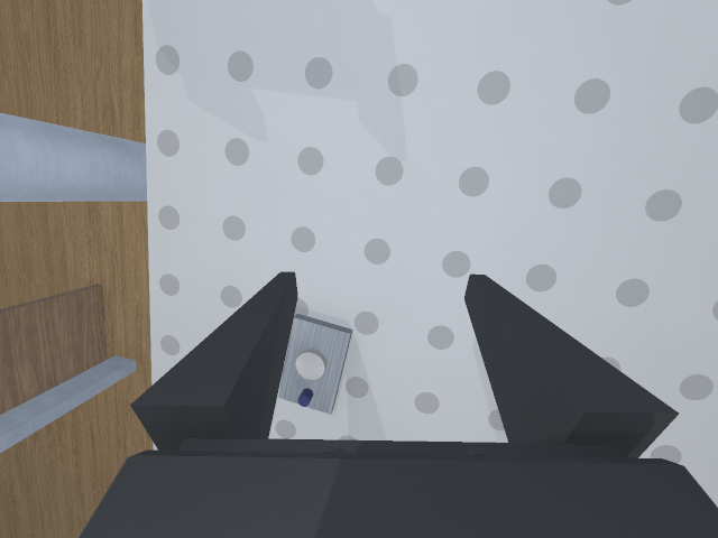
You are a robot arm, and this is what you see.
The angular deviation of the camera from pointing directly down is 16 degrees.
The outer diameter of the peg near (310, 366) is 24 millimeters.
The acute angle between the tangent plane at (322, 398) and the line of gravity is 90 degrees.
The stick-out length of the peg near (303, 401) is 11 millimeters.
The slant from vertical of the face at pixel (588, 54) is 90 degrees.
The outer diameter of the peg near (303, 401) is 10 millimeters.
